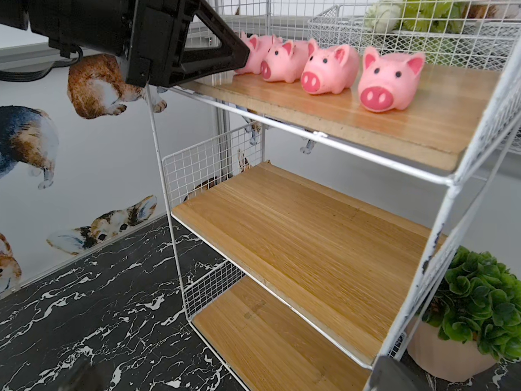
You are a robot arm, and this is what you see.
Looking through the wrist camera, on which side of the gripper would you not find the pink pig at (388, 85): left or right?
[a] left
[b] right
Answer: a
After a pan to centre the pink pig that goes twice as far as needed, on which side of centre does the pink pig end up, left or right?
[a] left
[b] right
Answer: a
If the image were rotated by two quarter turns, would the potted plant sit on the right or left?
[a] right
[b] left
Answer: b
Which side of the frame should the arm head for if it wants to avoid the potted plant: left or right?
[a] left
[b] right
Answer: a
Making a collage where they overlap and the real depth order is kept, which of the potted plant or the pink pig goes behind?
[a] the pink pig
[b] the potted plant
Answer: b
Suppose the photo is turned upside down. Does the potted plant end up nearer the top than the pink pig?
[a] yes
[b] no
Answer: a
